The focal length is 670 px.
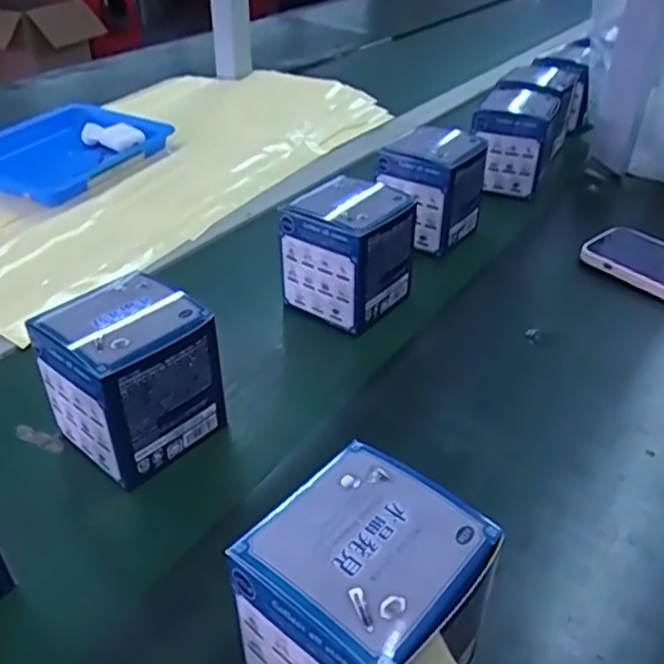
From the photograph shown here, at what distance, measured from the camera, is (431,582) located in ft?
0.818

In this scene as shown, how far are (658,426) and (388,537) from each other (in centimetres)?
27.7

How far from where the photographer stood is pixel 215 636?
322mm

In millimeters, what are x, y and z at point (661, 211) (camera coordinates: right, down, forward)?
(368, -135, 747)

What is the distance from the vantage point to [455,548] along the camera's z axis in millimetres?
261

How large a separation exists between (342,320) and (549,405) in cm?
17.2

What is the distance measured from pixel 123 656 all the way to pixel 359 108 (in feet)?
2.816

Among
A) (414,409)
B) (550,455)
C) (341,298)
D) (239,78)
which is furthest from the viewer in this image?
(239,78)

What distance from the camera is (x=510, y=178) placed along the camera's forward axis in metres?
0.739

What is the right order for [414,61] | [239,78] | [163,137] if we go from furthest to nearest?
1. [414,61]
2. [239,78]
3. [163,137]

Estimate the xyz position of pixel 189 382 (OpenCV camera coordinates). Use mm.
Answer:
(-86, 31, 405)

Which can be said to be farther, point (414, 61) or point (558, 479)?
point (414, 61)

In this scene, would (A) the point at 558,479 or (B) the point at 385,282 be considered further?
(B) the point at 385,282

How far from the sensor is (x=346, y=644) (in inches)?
9.14

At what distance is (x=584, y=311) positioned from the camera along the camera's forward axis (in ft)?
1.864

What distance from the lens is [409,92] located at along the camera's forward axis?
1.348 meters

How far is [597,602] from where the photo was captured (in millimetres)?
344

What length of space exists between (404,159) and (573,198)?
0.248m

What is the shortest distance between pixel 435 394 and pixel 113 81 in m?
0.834

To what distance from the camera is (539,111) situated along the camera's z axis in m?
0.710

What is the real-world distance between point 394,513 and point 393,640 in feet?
0.172

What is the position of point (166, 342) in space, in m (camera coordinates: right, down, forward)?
(-0.095, 0.006, 0.383)

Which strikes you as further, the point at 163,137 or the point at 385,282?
the point at 163,137
